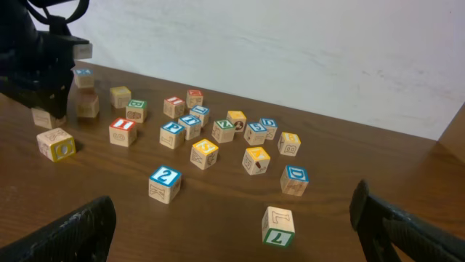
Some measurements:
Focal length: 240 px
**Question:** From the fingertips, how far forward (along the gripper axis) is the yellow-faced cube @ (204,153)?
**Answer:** around 226 millimeters

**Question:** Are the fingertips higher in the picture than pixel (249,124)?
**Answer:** no

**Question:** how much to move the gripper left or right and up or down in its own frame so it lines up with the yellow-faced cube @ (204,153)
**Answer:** left by 39 millimeters, down by 102 millimeters

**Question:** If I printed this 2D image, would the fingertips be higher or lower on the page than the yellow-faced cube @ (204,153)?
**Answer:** lower

